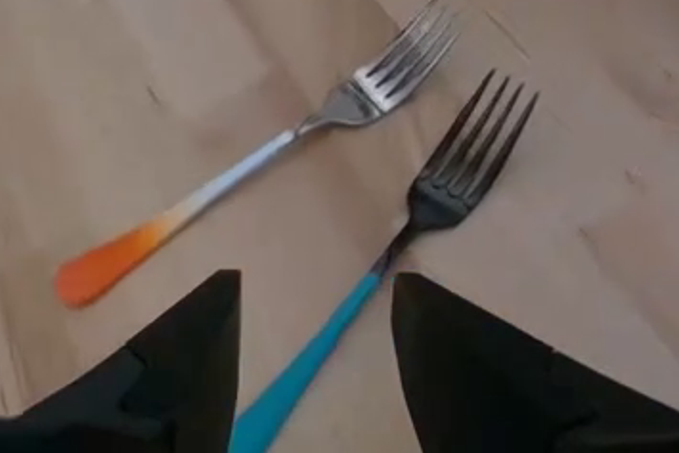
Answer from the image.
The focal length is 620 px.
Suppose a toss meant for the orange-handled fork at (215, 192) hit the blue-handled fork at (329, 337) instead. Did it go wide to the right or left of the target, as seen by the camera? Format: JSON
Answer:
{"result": "right"}
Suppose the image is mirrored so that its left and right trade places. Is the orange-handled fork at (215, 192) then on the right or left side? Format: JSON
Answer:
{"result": "right"}
